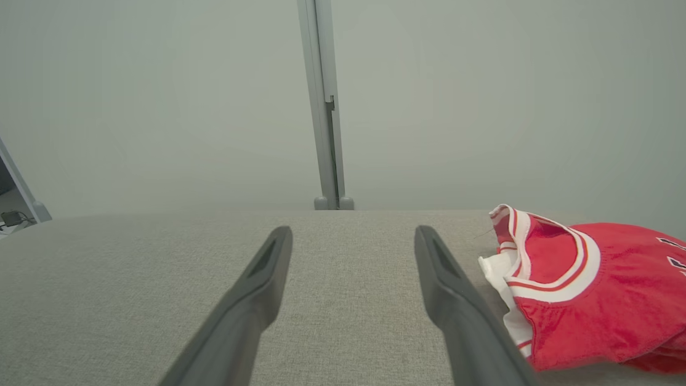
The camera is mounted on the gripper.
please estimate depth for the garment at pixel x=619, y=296 about 22.3 cm
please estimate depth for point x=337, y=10 about 66.2 cm
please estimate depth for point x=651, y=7 about 56.5 cm
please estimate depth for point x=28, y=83 about 81.8 cm
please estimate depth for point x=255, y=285 about 7.9 cm
